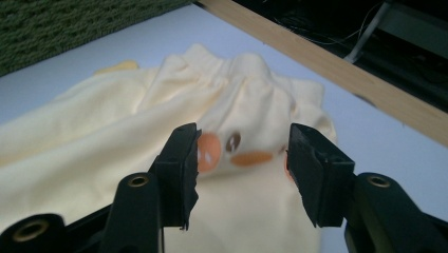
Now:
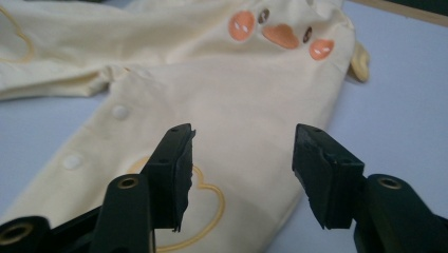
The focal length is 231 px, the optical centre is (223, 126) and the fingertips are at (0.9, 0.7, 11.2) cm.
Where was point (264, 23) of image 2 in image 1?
[233, 153]
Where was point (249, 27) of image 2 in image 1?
[215, 158]
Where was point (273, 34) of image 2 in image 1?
[243, 160]
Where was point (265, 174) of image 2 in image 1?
out of view
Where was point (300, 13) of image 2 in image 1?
[278, 132]
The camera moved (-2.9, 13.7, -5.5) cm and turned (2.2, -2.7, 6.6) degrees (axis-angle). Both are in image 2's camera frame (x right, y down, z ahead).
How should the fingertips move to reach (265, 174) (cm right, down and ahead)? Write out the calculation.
Same point in image 1: out of view, so can't triangulate
Depth by eye ≈ 15.0 cm
Right of the camera = (x − centre x) × depth ÷ focal length = (265 − 223) × 15.0 ÷ 231 = 2.7 cm
Down from the camera = (y − centre y) × depth ÷ focal length = (174 − 126) × 15.0 ÷ 231 = 3.1 cm
Offset = (right, down, depth) − fingertips = (2.7, 3.1, 15.0) − (0.9, 0.7, 11.2) = (1.8, 2.4, 3.8) cm
Between the fingers? no
